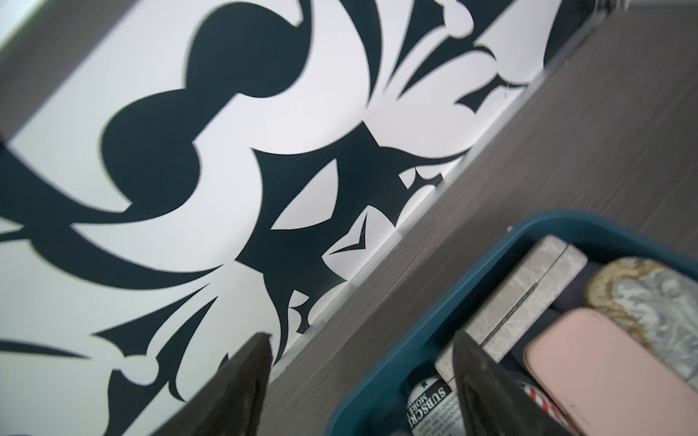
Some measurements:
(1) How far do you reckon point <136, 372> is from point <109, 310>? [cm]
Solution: 10.0 centimetres
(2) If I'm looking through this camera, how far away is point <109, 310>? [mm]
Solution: 251 millimetres
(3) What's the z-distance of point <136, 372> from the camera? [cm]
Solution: 29.7 centimetres
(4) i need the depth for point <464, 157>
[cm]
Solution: 42.1 centimetres
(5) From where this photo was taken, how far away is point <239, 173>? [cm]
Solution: 25.6 centimetres
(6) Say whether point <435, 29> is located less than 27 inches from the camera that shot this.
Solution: yes
